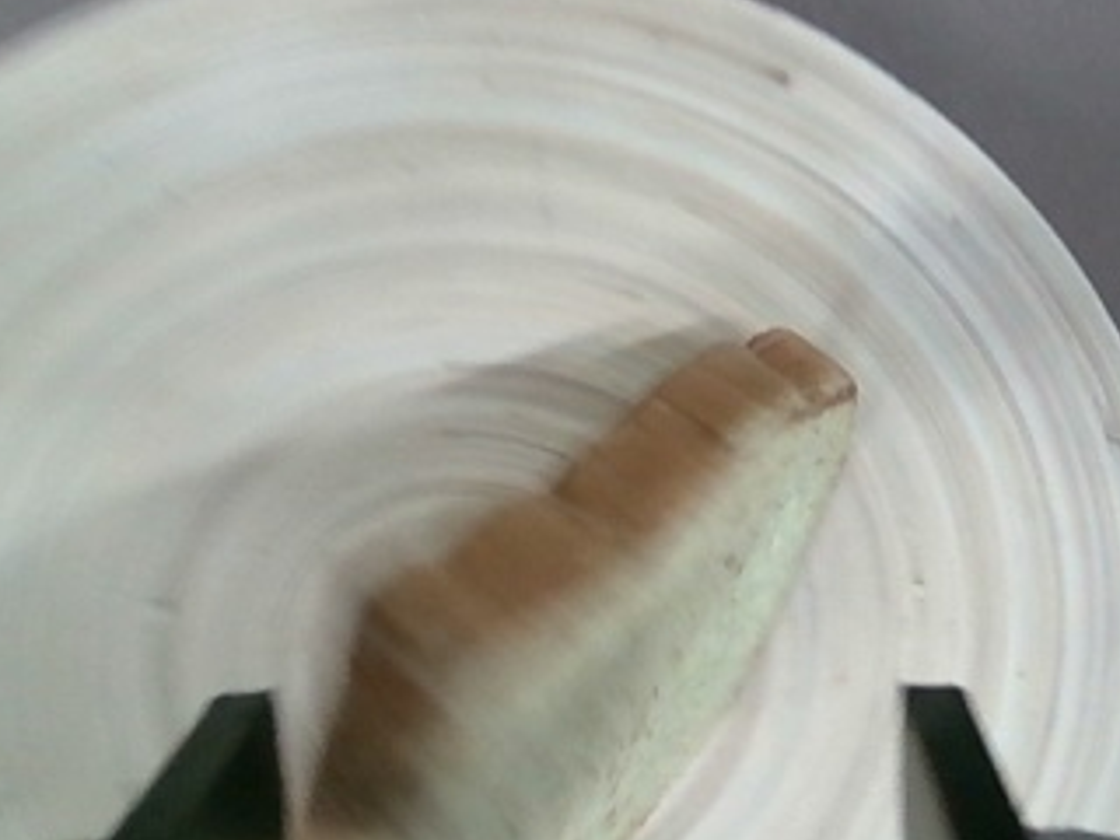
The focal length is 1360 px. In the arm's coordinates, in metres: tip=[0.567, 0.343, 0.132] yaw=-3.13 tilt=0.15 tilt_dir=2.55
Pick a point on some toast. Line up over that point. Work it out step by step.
Toast: pixel (547, 715)
Where the gripper would land: (588, 713)
Offset right in the picture ≈ -0.005 m
Offset up in the picture ≈ 0.001 m
Picture right, in the arm's axes = (cos(yaw), sin(yaw)) = (cos(-3.13), sin(-3.13)) = (-1.000, -0.012)
Picture up, in the arm's axes = (-sin(yaw), cos(yaw)) = (0.012, -1.000)
Move = offset right * picture right + offset up * picture up = -0.005 * (-1.000, -0.012) + 0.001 * (0.012, -1.000) = (0.005, -0.001) m
Goal = tip + move = (0.567, 0.343) + (0.005, -0.001) = (0.572, 0.342) m
Distance to move = sqrt(0.005^2 + (-0.001)^2) = 0.005 m
Already lined up (within 0.02 m)? 0.005 < 0.02, so yes
